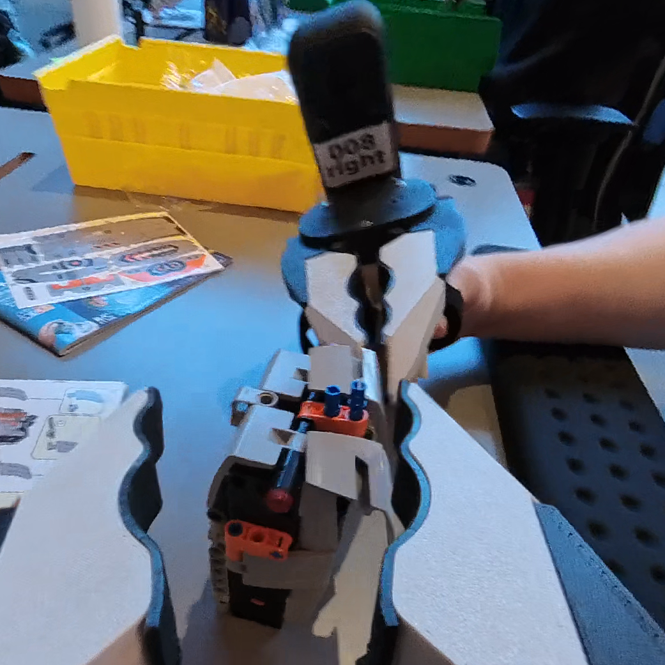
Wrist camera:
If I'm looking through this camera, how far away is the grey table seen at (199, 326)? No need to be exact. Around 39 cm
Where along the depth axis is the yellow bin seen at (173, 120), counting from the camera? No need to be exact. Around 53 cm
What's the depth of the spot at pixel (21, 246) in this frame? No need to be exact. Around 45 cm
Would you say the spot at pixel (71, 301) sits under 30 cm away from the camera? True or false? False
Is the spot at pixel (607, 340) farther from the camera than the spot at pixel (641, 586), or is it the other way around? The spot at pixel (607, 340)
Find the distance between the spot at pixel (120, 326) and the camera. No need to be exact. Around 38 cm
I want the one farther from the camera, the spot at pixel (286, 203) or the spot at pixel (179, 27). The spot at pixel (179, 27)
